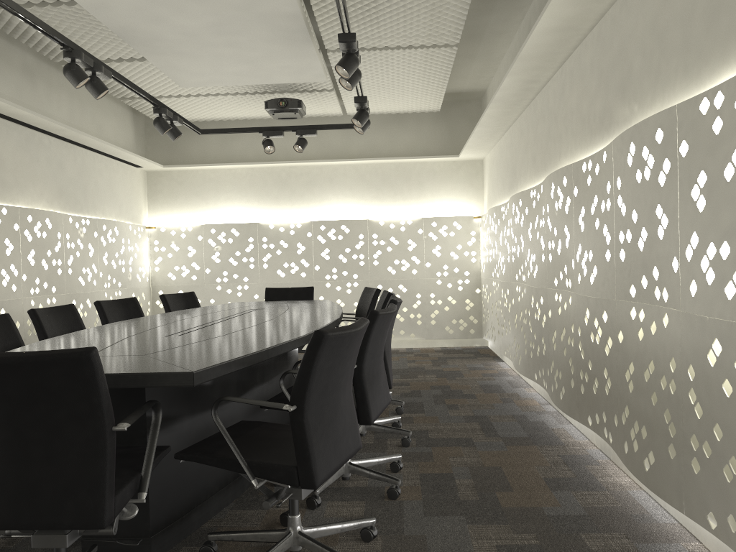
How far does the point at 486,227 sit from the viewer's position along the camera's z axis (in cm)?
632

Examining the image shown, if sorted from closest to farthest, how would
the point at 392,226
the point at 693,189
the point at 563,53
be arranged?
the point at 693,189, the point at 563,53, the point at 392,226

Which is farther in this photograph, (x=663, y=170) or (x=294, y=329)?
(x=294, y=329)

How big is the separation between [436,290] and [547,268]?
304 centimetres

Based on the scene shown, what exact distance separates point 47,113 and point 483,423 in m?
4.10

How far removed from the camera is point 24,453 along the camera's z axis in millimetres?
1546

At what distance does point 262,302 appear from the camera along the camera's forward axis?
4.98 m

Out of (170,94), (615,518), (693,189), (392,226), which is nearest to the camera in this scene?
(693,189)

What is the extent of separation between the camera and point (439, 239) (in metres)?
6.78

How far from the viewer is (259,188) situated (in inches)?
276

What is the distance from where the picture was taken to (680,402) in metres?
2.04

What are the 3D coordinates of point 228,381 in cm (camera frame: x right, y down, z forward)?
(-56, 42, 253)

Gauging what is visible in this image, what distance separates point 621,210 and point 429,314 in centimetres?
435

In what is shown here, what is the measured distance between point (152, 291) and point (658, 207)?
19.1 feet

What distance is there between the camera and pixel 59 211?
17.1ft

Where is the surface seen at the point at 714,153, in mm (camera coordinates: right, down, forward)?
(975, -345, 1793)

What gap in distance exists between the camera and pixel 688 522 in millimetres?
2163

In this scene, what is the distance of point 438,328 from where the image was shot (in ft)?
22.3

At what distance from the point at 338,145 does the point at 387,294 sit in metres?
3.51

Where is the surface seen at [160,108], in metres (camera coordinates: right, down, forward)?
(-1.44, -1.17, 4.43)

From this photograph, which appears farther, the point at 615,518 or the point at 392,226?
the point at 392,226

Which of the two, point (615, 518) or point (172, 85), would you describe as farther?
point (172, 85)

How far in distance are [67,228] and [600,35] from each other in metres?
4.27
